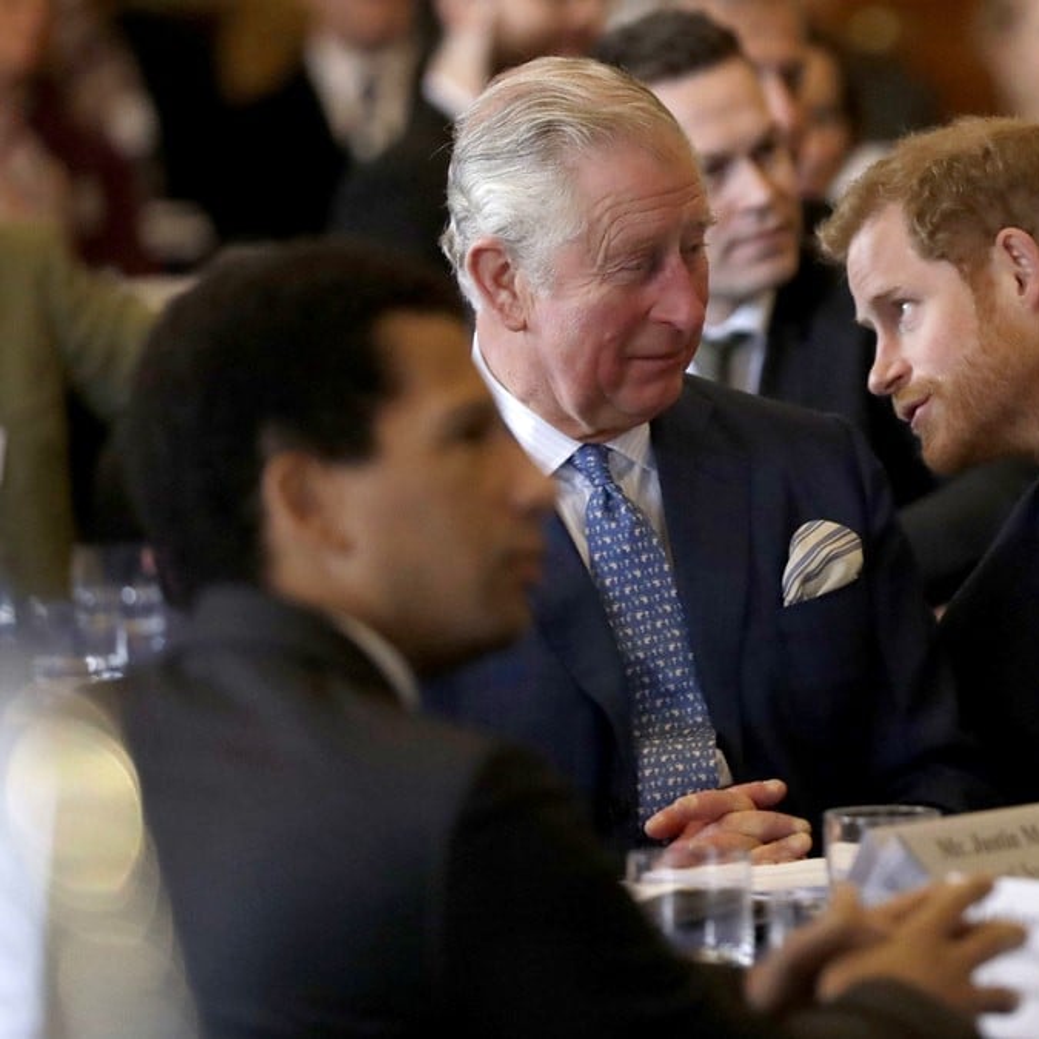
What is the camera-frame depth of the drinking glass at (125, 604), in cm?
1313.3
